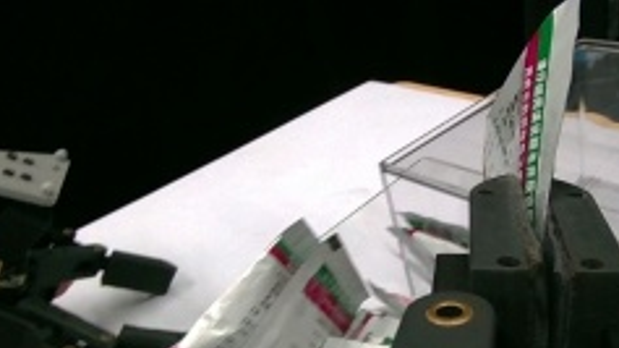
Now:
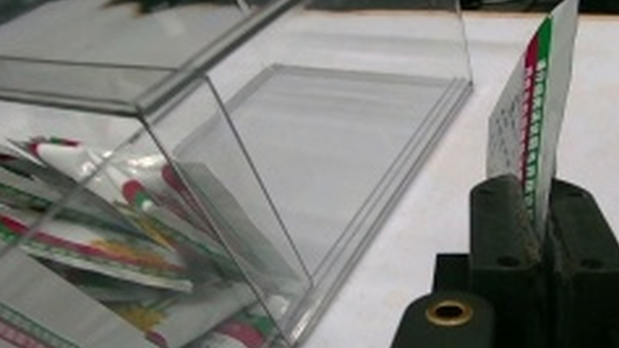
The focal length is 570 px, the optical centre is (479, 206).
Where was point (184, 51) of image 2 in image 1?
hidden
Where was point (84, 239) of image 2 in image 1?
out of view
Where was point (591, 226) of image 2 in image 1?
on the gripper
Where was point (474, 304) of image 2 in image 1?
on the gripper
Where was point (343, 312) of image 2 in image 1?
out of view
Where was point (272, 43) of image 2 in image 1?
out of view
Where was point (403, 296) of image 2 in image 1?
out of view
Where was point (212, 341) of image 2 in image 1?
out of view
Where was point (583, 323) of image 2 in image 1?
on the gripper
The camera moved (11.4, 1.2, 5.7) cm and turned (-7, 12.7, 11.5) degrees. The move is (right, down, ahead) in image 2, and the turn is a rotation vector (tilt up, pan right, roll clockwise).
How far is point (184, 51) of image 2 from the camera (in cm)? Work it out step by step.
Same point in image 1: hidden, so can't triangulate
Depth ≈ 32.2 cm
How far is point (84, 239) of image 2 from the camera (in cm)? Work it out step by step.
Same point in image 1: out of view, so can't triangulate
Depth ≈ 13.8 cm
